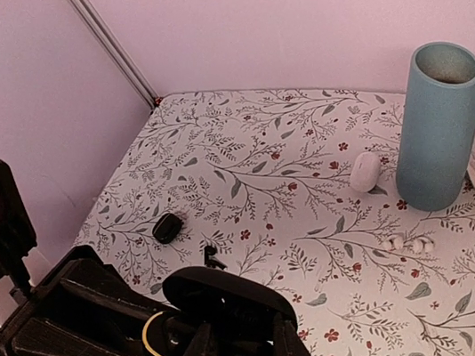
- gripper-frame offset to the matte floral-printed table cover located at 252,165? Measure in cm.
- 2.1cm right, 11.7cm down, 42.7cm forward
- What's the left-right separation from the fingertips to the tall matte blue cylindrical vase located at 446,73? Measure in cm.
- 20.8cm right
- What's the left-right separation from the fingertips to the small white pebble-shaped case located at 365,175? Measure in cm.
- 17.8cm right
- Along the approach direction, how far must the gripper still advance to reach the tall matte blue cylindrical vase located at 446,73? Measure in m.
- 0.206m
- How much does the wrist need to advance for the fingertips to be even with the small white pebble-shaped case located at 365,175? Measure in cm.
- 30.8cm
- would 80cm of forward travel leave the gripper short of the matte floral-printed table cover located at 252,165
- no
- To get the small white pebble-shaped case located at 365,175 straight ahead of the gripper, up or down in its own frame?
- down
